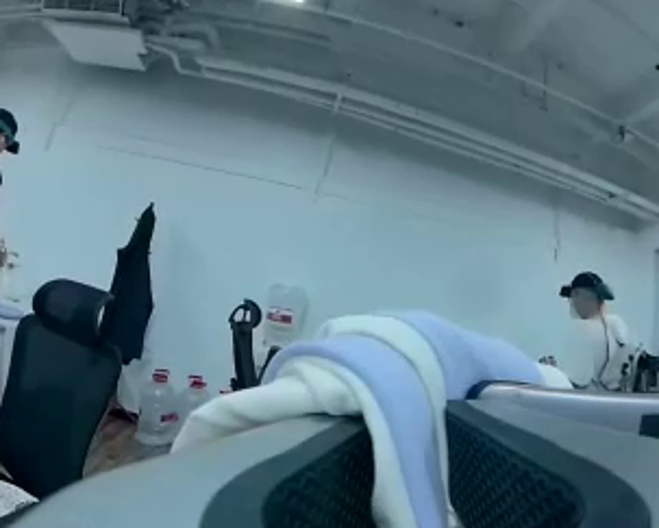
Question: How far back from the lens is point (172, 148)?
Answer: I'd estimate 8.4 ft.

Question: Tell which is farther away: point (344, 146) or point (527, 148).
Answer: Point (344, 146) lies farther out.

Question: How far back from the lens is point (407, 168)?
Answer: Roughly 8.8 ft from the viewpoint.

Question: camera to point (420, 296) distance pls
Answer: I'd say 8.3 ft.

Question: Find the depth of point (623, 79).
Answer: It's roughly 6.3 ft from the lens.

